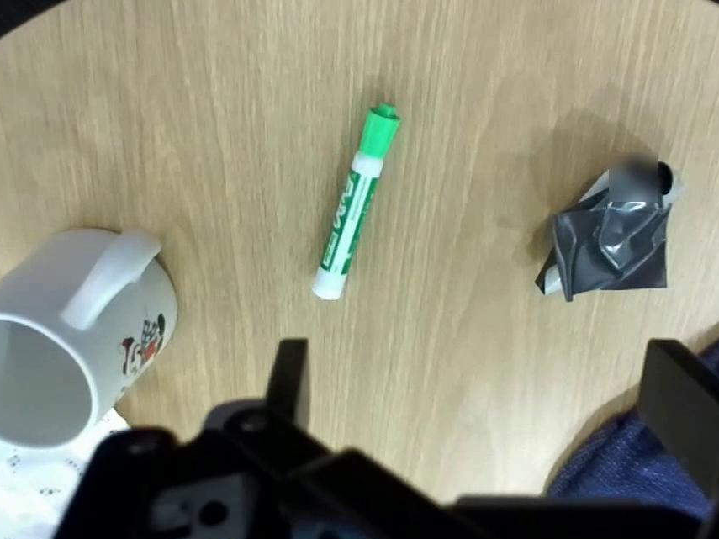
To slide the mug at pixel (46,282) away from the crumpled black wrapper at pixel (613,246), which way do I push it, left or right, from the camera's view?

left

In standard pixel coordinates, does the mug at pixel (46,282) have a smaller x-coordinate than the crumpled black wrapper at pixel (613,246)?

yes

